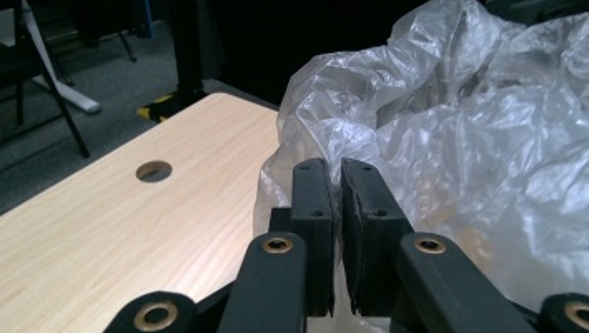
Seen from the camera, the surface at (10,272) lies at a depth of 0.38 m.
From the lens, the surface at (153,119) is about 1.82 m away.
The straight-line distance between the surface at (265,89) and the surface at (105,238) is 1.38 m.
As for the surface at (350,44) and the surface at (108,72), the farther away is the surface at (108,72).
